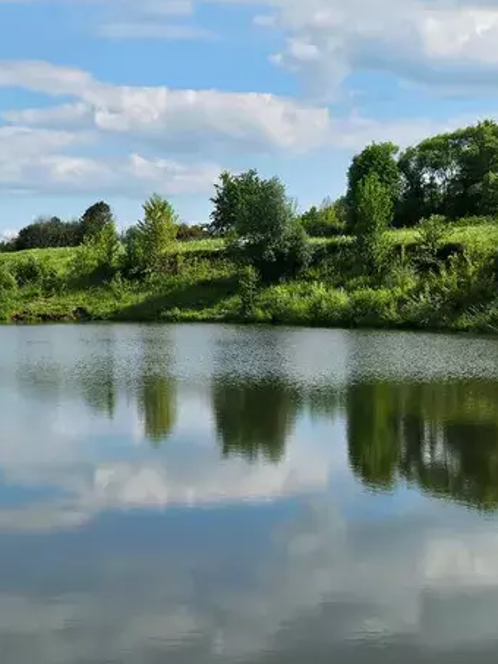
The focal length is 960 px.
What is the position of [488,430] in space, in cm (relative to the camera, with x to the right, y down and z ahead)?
(425, 175, 1756)

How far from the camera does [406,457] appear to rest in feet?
49.8

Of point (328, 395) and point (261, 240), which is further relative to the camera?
point (261, 240)

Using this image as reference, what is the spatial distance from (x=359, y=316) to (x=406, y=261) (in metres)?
6.22

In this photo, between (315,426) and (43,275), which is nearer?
(315,426)

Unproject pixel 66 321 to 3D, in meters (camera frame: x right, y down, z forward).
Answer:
(-10.76, -0.65, 56.26)

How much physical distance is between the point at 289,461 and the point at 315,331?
2999 centimetres

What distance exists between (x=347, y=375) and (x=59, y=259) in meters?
44.8

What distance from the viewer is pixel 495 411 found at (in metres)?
19.8

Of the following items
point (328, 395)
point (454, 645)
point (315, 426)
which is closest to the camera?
point (454, 645)

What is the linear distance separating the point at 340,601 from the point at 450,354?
23949 millimetres

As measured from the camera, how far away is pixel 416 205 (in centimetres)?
7123

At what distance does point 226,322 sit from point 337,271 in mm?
7690

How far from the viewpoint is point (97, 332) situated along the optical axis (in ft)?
149

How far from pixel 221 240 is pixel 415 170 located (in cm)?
1653

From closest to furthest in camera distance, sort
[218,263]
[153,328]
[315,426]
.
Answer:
[315,426]
[153,328]
[218,263]

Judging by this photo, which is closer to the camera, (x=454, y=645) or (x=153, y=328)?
(x=454, y=645)

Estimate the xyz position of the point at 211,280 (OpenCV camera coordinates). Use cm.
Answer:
(-230, -321, 5913)

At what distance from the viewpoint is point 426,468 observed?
14.3 m

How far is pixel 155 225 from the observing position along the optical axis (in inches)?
2471

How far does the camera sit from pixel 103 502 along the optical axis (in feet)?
39.1

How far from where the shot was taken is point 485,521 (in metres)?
11.3

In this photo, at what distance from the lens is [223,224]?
76.6 m
